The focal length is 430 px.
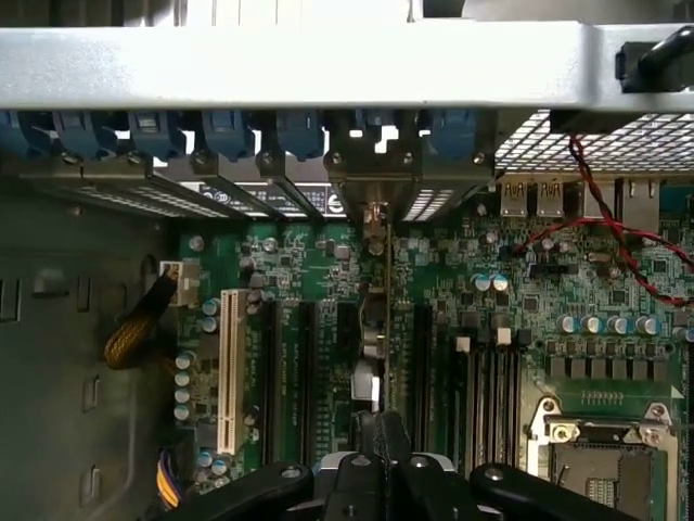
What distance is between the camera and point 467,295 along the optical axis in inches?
9.00

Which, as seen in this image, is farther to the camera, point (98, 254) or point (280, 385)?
point (280, 385)

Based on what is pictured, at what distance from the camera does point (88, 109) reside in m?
0.088

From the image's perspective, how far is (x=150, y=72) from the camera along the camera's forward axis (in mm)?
85

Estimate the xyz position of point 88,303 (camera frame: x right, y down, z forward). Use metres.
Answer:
(-0.107, 0.016, 0.176)

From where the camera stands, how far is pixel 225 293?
0.225 metres

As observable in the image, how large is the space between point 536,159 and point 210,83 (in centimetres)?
13.9

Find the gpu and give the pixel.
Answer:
(387, 326)

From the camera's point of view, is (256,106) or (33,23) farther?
(33,23)

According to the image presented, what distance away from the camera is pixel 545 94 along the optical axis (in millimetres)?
81

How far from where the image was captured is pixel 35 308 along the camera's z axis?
148 millimetres

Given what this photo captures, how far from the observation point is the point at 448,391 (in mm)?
229

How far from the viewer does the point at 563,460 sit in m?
0.223

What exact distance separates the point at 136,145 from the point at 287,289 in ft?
0.422

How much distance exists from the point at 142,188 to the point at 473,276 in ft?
0.540

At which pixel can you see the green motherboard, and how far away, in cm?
[488,282], 22.1 cm

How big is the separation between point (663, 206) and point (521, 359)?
0.108m

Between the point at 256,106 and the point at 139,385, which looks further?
the point at 139,385

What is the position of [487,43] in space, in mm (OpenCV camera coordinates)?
(27, -43, 81)
